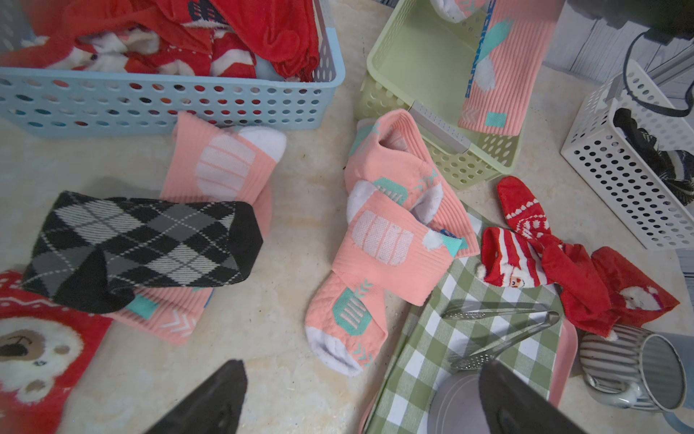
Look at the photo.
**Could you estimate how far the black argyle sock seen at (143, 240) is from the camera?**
0.204 m.

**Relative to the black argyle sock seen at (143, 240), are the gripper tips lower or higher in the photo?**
Lower.

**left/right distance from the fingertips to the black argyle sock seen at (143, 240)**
Left 0.179 m.

